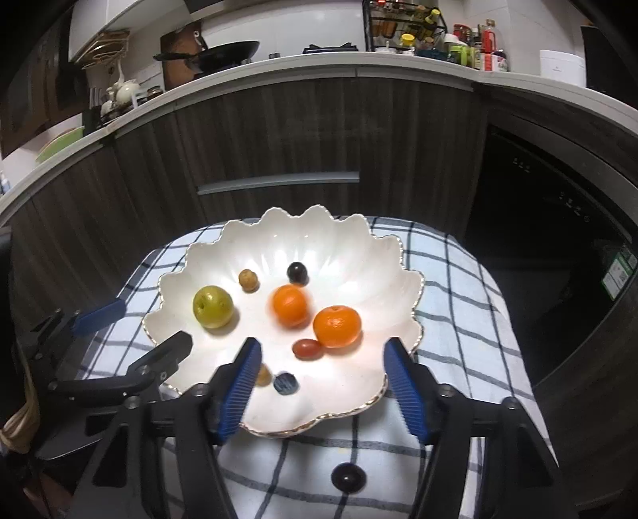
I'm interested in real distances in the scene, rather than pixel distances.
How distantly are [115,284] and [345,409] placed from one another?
1080 millimetres

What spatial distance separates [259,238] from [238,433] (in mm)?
247

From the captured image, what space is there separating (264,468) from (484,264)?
798mm

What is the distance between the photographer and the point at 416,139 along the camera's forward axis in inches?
24.79

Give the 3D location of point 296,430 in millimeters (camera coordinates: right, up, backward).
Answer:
(-16, -96, -131)

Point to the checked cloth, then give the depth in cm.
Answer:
[459, 280], 29.5 cm

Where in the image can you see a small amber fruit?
(263,374)

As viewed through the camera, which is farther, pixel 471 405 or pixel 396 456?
pixel 396 456

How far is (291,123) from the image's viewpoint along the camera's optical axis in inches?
24.93

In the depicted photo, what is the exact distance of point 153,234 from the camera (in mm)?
948

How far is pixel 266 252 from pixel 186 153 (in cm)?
67.0

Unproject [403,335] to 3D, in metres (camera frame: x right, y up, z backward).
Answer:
(0.067, -0.050, -0.192)

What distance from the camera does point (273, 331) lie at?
0.26m

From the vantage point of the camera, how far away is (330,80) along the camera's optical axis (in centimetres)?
53.0

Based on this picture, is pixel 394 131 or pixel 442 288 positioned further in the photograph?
pixel 394 131

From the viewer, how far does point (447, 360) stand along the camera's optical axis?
0.713 feet

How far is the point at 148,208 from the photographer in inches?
33.45

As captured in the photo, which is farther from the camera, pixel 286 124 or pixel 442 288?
pixel 286 124

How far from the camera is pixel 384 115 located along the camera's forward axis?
59.1 cm
